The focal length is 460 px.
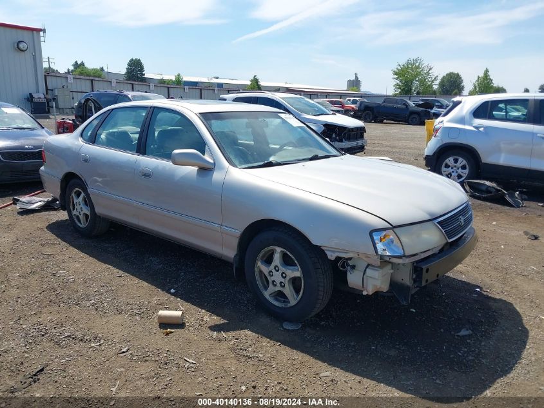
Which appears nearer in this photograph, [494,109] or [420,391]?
[420,391]

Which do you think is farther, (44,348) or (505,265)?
(505,265)

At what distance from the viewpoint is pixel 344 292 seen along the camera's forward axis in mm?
4165

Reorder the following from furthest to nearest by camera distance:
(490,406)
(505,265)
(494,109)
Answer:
(494,109), (505,265), (490,406)

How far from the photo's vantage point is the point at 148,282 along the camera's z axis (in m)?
4.38

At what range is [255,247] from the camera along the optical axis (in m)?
3.65

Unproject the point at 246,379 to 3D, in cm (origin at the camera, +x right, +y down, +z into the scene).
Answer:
(-16, 113, 295)

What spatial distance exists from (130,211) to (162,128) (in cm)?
93

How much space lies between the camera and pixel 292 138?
4.73m

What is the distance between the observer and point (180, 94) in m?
36.1

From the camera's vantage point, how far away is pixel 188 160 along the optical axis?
390cm

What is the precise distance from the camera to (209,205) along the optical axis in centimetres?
392

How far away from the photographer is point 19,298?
13.2 ft

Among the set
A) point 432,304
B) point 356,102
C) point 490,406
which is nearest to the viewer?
point 490,406

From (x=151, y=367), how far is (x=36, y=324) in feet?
3.88

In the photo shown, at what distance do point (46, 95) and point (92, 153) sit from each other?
84.7ft

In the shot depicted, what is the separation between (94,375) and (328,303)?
1.93 m

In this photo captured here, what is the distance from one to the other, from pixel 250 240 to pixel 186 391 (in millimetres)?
1341

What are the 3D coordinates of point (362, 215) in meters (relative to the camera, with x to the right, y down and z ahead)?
(0.62, 0.08, 3.16)

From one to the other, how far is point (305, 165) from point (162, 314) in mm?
1770

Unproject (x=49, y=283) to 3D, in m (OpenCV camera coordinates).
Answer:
(-2.10, 0.75, 4.34)

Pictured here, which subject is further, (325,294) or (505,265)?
(505,265)

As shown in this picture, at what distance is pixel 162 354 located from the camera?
127 inches
